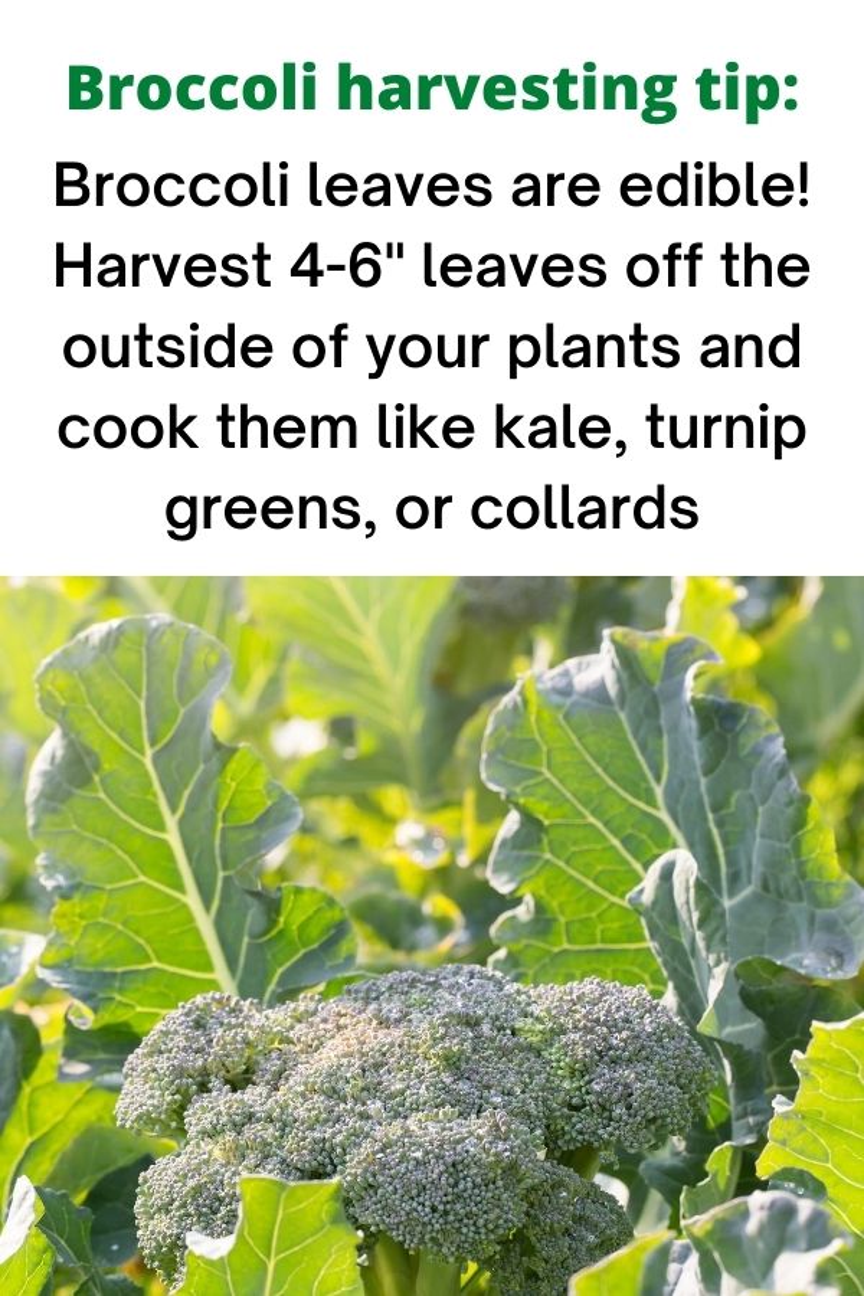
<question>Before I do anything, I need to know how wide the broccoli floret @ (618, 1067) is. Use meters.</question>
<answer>Around 0.050 m across.</answer>
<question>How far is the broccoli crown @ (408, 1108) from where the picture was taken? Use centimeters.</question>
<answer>Maybe 67.3 cm.</answer>
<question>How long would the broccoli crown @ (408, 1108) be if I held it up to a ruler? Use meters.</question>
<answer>around 0.152 m</answer>
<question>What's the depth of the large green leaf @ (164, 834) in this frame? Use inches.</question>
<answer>It's roughly 32.1 in from the lens.</answer>
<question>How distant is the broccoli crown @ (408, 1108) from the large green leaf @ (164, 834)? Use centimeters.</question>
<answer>That's roughly 17.3 cm.</answer>
